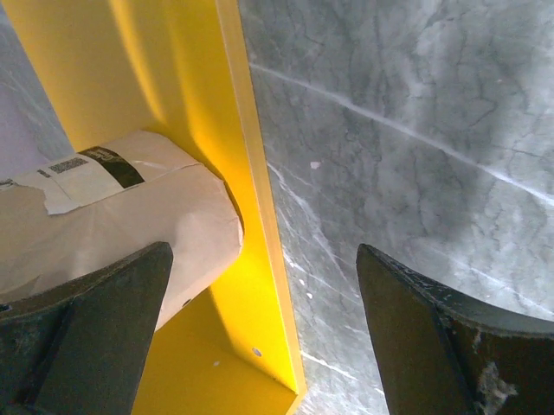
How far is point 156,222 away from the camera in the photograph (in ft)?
0.498

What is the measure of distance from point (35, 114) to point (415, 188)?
354 mm

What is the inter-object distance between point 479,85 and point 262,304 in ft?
0.598

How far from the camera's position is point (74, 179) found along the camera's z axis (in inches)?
5.79

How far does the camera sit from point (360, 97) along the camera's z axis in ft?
0.419

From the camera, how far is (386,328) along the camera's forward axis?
0.112 metres

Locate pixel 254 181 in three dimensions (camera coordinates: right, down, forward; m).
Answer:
(-0.011, -0.014, 0.176)

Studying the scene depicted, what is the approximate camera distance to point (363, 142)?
137mm

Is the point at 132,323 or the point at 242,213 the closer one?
the point at 132,323

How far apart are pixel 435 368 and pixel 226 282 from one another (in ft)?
0.604

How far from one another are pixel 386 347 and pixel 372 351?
0.347 ft

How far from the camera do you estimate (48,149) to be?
0.350m

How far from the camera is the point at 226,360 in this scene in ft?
1.009

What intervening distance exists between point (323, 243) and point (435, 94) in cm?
9.4

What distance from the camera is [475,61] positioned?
10.1cm

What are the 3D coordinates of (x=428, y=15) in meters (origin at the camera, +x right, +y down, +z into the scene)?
(0.046, -0.059, 0.102)

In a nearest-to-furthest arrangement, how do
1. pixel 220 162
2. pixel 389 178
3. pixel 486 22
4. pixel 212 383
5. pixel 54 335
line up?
pixel 54 335 → pixel 486 22 → pixel 389 178 → pixel 220 162 → pixel 212 383

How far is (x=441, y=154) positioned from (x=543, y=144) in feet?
0.096

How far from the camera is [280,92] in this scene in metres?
0.148

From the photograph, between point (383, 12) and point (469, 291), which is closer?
point (383, 12)

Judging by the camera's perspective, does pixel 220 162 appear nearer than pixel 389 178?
No

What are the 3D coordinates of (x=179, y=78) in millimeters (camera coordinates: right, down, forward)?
(-47, -64, 165)

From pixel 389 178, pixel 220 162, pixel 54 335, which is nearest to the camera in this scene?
pixel 54 335
